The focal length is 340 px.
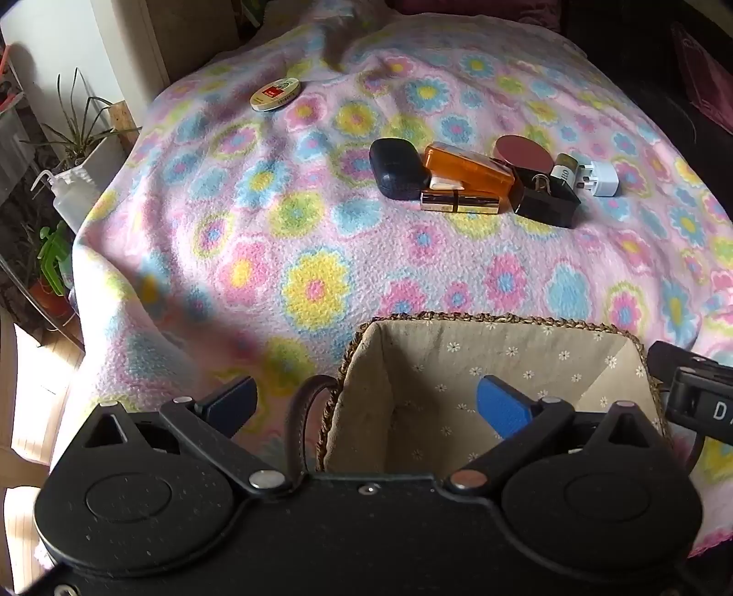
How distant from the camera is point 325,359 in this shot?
270 mm

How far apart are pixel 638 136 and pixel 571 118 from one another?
13.6cm

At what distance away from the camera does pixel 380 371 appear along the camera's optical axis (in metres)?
0.25

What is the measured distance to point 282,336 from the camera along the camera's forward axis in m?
0.28

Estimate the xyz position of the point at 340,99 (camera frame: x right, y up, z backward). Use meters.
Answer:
(-0.037, 0.255, -0.385)

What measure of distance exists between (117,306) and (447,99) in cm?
44.0

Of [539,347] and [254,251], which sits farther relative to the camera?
[254,251]

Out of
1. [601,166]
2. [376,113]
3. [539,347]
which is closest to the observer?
[539,347]

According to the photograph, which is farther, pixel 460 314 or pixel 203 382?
pixel 460 314

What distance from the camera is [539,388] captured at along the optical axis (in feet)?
0.85

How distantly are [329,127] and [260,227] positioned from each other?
0.17 metres

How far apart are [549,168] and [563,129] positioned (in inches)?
4.70

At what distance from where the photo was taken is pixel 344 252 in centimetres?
26.8

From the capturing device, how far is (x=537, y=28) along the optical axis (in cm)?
72.4

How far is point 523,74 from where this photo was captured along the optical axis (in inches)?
17.71

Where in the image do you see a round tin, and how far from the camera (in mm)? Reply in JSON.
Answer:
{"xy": [275, 94], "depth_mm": 393}

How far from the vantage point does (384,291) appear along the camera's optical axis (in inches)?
10.23

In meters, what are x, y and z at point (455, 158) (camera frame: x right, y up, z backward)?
(0.076, 0.124, -0.280)
